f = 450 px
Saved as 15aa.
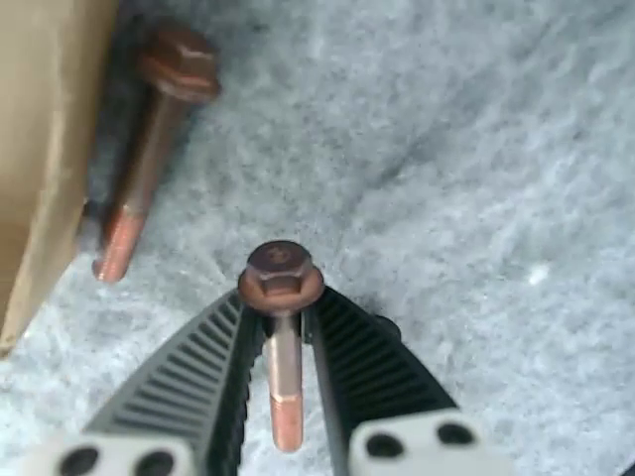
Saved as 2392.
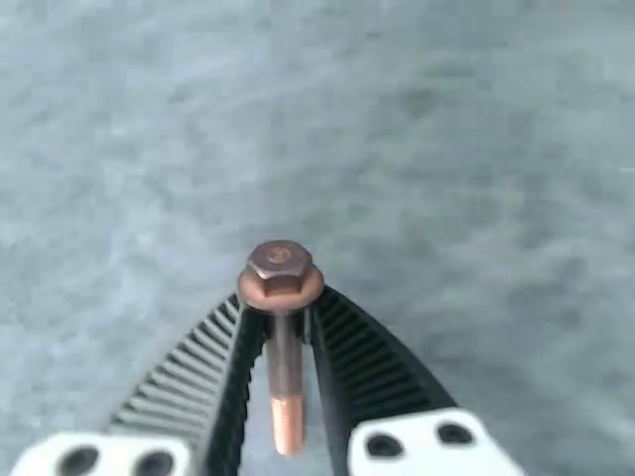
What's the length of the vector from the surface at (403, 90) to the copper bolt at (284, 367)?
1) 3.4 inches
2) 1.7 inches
1
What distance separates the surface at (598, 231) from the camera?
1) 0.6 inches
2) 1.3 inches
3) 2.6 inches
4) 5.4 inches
4
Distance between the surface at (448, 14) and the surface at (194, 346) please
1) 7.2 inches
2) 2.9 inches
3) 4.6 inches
3
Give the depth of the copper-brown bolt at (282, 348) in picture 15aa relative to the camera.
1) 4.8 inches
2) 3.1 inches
1
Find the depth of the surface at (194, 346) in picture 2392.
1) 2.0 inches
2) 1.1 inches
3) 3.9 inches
3
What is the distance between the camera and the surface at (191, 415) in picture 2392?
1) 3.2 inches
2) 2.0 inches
1
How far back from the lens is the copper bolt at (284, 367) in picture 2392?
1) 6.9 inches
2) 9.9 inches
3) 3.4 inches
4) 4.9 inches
4
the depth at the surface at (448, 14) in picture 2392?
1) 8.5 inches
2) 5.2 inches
2
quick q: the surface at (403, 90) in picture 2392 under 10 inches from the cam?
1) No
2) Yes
2
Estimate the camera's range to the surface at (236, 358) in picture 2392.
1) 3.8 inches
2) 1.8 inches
1
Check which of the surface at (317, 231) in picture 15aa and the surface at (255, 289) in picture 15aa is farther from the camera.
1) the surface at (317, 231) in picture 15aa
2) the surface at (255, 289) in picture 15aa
1
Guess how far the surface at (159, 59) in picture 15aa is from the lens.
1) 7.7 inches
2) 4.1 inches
2
